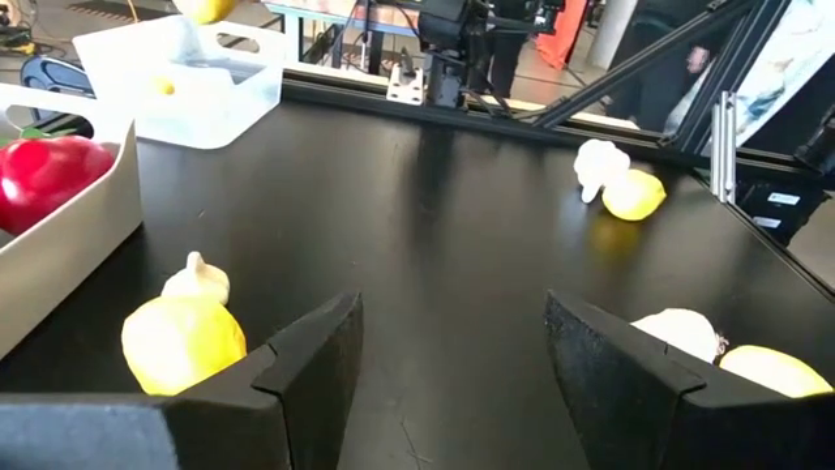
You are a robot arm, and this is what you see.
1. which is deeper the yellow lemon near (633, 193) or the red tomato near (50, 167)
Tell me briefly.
Probably the yellow lemon.
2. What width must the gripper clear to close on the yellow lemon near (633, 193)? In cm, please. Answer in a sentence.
I'd put it at 5.8 cm.
